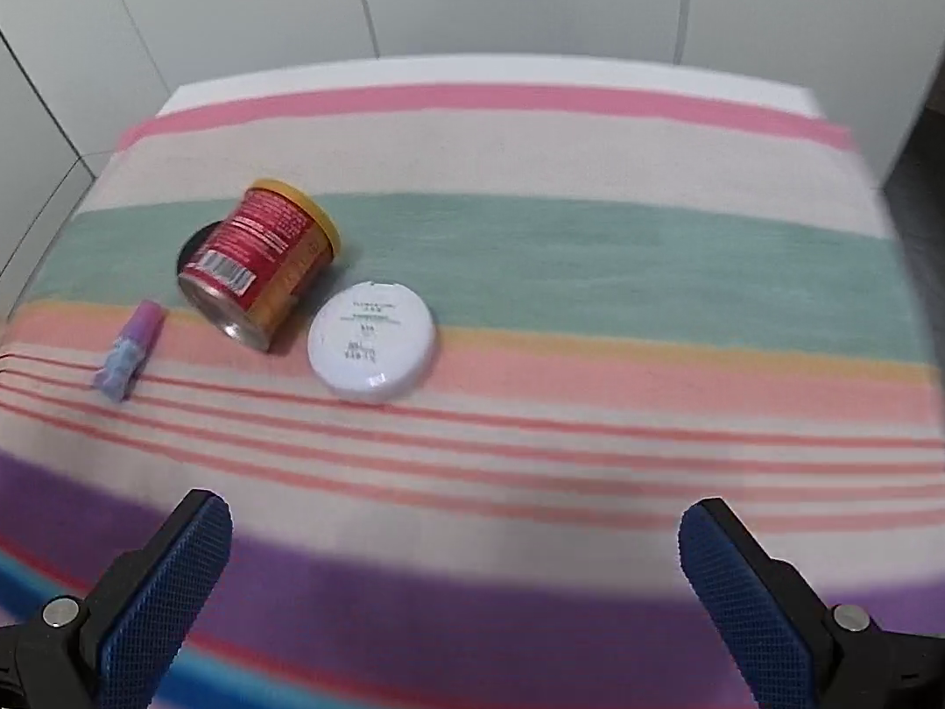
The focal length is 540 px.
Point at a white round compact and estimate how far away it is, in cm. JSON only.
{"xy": [373, 342], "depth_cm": 22.9}
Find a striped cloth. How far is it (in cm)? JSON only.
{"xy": [625, 248], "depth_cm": 25.8}
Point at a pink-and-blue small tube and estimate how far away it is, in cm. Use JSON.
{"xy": [128, 350], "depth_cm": 24.9}
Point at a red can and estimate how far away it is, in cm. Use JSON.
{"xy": [262, 261], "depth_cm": 22.1}
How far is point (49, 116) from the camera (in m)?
0.974
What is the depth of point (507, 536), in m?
0.196
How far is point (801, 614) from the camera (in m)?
0.065
